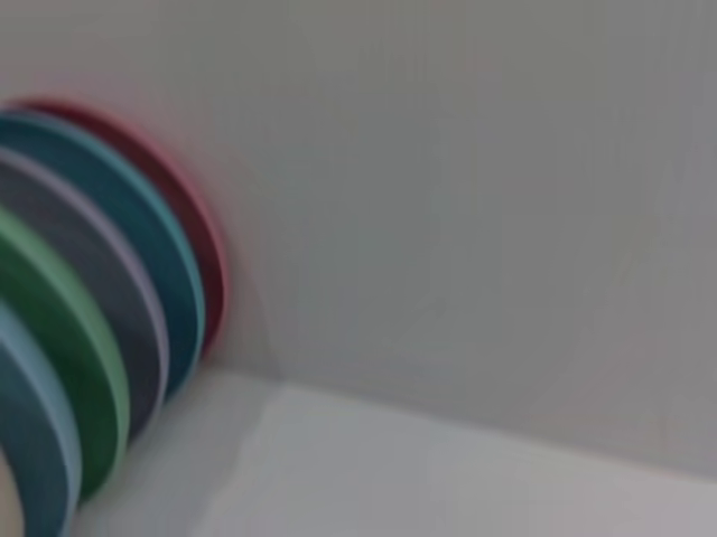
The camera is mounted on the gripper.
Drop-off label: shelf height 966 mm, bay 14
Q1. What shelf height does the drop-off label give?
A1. 966 mm

Q2. Say whether the wall at (471,201) is located less than 10 centimetres from the camera that shot this. (Y/N)
A2. N

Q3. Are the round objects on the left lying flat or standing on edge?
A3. standing on edge

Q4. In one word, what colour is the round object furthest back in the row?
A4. red

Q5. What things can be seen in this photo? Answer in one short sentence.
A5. A row of colourful plate-like dishes, a pale grey wall and a white surface are in view.

Q6. Can you tell how far the point at (102,68) is from the camera? Answer in centimetres. A rough figure will do. Don't use digits.
A6. thirty-six centimetres

